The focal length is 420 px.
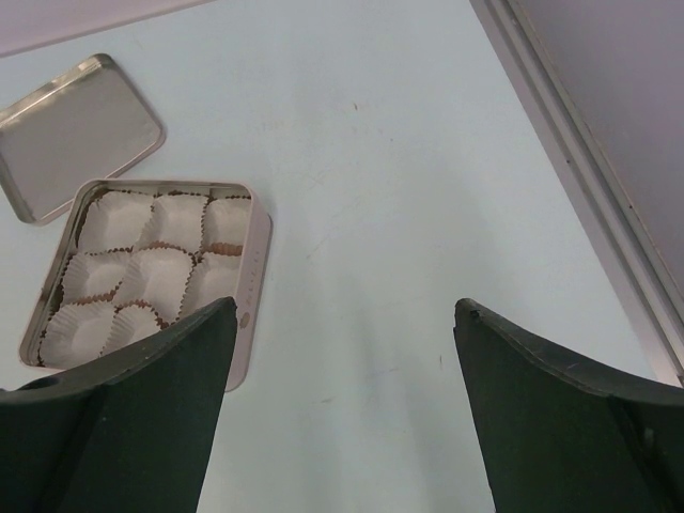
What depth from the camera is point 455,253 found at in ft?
1.284

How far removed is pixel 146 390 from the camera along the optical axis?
0.085 metres

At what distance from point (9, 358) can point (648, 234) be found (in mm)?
631

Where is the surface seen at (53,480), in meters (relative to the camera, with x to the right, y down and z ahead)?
(-0.044, 0.033, 0.062)

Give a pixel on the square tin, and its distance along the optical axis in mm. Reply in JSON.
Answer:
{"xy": [254, 290], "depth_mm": 383}

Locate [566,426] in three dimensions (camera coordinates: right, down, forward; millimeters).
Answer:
(39, 30, 73)

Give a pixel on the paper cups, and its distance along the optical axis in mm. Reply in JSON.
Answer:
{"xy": [160, 271], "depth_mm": 389}

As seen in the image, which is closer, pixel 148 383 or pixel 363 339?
pixel 148 383

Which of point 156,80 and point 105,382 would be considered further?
point 156,80

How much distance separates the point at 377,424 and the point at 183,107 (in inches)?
16.43

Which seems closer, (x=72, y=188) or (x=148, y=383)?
(x=148, y=383)

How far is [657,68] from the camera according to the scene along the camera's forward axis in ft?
1.180

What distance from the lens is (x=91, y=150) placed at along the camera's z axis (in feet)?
1.605

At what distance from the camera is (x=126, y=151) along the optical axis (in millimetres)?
481

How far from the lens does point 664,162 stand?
0.374m

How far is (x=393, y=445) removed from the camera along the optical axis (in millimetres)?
339

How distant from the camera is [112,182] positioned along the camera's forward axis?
1.339 feet

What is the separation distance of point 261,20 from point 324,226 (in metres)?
0.313

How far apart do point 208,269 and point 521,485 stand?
0.336 m
